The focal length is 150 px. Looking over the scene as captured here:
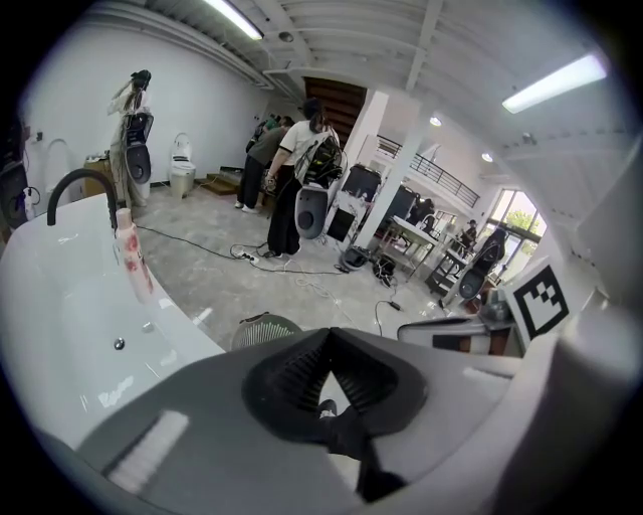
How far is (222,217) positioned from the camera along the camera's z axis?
1.747 meters

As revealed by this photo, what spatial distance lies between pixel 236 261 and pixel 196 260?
34.5 centimetres

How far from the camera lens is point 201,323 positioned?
0.697 m

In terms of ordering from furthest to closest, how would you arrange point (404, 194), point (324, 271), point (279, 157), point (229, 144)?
point (229, 144)
point (404, 194)
point (324, 271)
point (279, 157)

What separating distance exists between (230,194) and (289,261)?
2.154 metres

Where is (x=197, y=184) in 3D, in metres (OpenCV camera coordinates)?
(-2.584, -1.452, 2.358)

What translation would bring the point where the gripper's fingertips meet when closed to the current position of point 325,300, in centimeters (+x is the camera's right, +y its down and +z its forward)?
(-0.9, 32.9, 117.4)

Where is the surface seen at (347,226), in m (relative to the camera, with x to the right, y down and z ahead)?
(0.302, -0.405, 2.046)

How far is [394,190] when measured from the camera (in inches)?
81.57

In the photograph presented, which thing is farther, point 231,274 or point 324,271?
point 324,271

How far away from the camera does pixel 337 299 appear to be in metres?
1.354

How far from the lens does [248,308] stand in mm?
931

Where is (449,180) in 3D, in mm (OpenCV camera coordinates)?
(6496, -3960, 6105)

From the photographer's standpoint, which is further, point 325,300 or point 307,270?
point 307,270

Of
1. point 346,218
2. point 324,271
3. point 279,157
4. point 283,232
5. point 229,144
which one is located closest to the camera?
point 279,157

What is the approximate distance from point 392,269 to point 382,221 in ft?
2.984

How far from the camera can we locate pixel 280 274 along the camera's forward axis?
1343 millimetres

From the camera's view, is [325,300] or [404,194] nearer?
[325,300]

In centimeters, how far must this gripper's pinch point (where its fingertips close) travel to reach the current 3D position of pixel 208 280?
122.1

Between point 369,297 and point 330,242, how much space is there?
98.0cm

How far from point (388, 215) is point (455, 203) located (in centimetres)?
739.1

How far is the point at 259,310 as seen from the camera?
95.7cm

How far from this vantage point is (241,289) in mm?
1032

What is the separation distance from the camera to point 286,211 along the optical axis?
4.271ft

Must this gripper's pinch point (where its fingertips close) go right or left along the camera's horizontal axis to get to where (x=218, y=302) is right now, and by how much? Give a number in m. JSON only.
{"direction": "left", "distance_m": 0.714}

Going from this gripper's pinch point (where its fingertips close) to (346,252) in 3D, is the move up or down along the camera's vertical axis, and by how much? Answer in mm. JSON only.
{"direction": "up", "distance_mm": 99}

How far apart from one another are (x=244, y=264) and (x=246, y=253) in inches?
4.53
